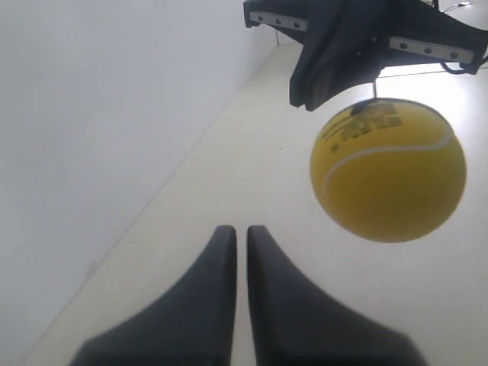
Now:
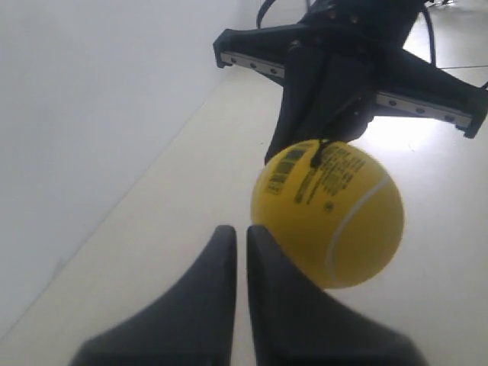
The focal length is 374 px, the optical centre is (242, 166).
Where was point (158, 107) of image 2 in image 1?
[180, 117]
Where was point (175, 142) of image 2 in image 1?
[196, 151]
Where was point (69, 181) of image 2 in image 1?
[99, 189]
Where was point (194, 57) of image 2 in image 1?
[213, 69]
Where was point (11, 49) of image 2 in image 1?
[48, 67]
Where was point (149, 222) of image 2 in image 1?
[174, 227]
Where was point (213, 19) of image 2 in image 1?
[230, 32]
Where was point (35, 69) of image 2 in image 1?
[69, 84]
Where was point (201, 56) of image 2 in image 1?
[219, 67]
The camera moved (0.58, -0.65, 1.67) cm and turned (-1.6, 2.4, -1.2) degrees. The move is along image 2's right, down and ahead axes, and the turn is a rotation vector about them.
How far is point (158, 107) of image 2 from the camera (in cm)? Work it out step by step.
Same point in image 1: (180, 117)
Lens distortion: small
With the camera's turn undone = (180, 117) rotated by (1.6, -2.4, 1.2) degrees = (165, 104)
Parallax in x = 165 - 158 = 7 px, too small to triangulate
Depth by eye ≈ 59.0 cm
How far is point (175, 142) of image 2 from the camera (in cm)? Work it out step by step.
Same point in image 1: (196, 151)
Lens distortion: small
With the camera's turn undone = (196, 151) rotated by (1.6, -2.4, 1.2) degrees = (180, 139)
Parallax in x = 180 - 175 = 5 px, too small to triangulate
Depth by eye ≈ 63.5 cm
